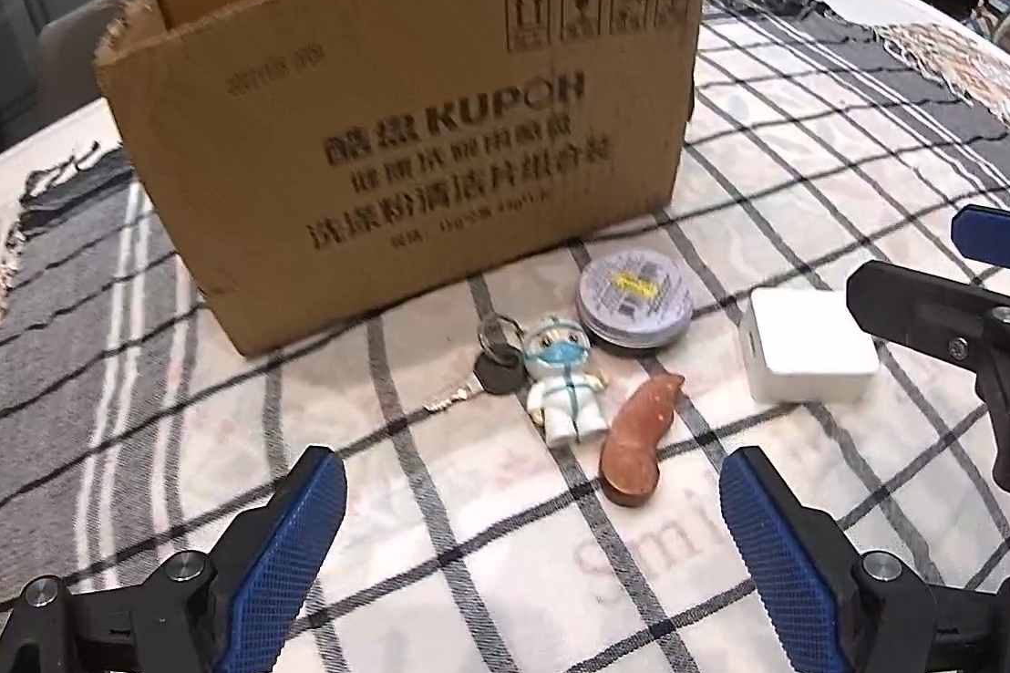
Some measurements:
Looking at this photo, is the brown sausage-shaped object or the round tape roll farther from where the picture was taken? the round tape roll
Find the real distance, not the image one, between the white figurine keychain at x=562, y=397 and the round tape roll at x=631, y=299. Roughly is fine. 2 inches
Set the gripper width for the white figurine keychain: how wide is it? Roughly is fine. 1 inch
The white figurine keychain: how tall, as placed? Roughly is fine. 1 inch
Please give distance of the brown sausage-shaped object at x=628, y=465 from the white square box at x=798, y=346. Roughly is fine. 3 inches
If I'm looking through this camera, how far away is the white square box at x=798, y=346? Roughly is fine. 8 inches
